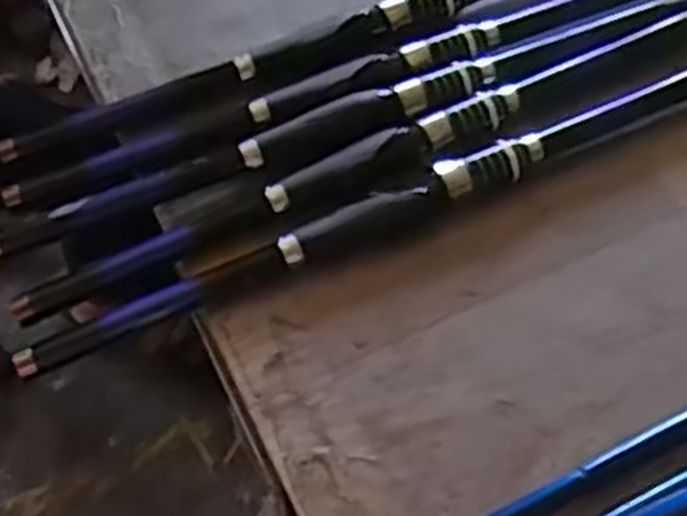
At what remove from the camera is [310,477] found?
54.2cm

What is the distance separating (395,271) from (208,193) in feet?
0.44

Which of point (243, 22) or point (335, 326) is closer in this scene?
point (335, 326)

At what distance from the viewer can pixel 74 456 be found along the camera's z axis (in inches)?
53.86

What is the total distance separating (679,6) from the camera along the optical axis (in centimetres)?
70.4

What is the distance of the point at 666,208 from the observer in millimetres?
621

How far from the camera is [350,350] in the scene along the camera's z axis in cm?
58.0

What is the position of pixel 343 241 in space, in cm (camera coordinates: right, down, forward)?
(0.0, -1.0, 60.6)

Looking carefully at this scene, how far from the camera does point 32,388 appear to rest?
4.674 ft

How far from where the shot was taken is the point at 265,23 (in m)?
0.71

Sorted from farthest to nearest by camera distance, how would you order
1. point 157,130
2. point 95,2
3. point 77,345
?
point 95,2 > point 157,130 > point 77,345

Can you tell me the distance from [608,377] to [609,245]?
0.309ft

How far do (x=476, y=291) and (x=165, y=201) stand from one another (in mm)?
211

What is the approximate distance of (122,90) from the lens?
68.6 cm

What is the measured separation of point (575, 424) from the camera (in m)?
0.55

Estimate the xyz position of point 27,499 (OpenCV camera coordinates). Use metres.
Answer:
(-0.430, 0.330, 1.328)

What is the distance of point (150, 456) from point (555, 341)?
901 millimetres

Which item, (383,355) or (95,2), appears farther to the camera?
(95,2)

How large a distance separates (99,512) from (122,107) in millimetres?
801

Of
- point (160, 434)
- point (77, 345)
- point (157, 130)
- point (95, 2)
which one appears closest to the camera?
point (77, 345)

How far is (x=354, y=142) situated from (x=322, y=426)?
0.19 m

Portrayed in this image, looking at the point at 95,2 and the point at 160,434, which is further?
the point at 160,434

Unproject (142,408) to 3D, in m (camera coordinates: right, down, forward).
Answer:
(-0.284, 0.214, 1.373)
